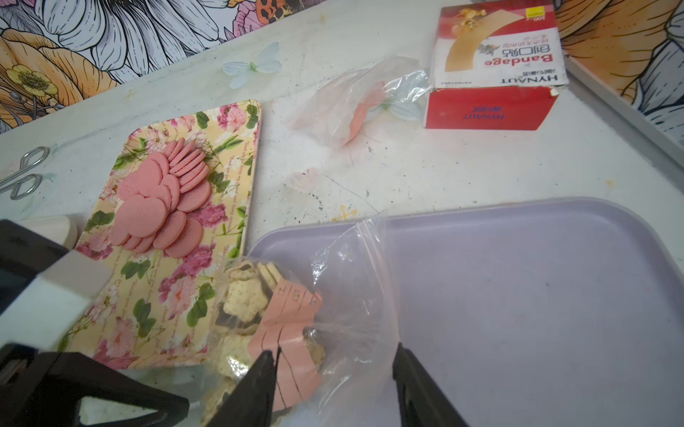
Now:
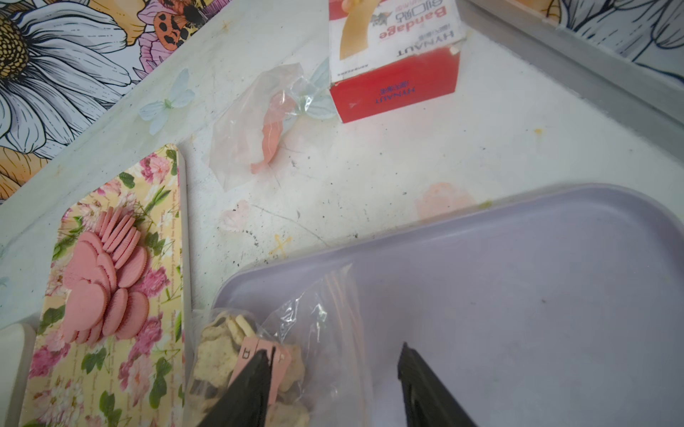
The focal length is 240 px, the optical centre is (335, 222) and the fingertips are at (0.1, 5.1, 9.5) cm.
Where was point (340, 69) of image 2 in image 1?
[444, 79]
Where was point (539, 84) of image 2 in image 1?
[615, 144]
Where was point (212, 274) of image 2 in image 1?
[271, 223]
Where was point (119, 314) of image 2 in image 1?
[175, 233]
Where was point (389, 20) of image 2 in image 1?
[495, 52]
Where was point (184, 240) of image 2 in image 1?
[252, 186]
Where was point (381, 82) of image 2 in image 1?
[477, 101]
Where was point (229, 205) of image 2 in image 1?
[299, 168]
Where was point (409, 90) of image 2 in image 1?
[499, 116]
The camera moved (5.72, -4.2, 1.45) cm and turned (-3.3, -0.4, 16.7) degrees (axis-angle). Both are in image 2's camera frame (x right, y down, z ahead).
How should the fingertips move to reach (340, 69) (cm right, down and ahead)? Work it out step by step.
In image 1: (444, 79)
Lens distortion: small
Corrected for the turn = (444, 79) rotated by (3.3, 0.4, -16.7) degrees = (401, 32)
Parallax in x = 401 − 340 = 61 px
Pixels from centre = 401 − 335 = 66 px
Depth = (focal length × move right − pixels from centre × move ahead) / parallax = (240 × 5.72 − 66 × 1.45) / 61 = (1372.8 − 95.7) / 61 = 1277.1 / 61 = 20.9 cm
Right of the camera ≈ 0.4 cm
Down from the camera ≈ -12.6 cm
From the fingertips = (right, down, depth) − fingertips = (0.4, -12.6, 20.9) − (0.1, 5.1, 9.5) = (0.3, -17.7, 11.4) cm
Would the fingertips close on that exact spot? no
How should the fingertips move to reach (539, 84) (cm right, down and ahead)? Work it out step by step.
In image 1: (615, 144)
Lens distortion: small
Corrected for the turn = (615, 144) rotated by (3.3, 0.4, -16.7) degrees = (590, 47)
Parallax in x = 590 − 539 = 51 px
Pixels from centre = 590 − 335 = 255 px
Depth = (focal length × move right − pixels from centre × move ahead) / parallax = (240 × 5.72 − 255 × 1.45) / 51 = (1372.8 − 369.75) / 51 = 1003.05 / 51 = 19.7 cm
Right of the camera ≈ 16.8 cm
Down from the camera ≈ -10.7 cm
From the fingertips = (right, down, depth) − fingertips = (16.8, -10.7, 19.7) − (0.1, 5.1, 9.5) = (16.7, -15.8, 10.2) cm
Would the fingertips close on that exact spot? no
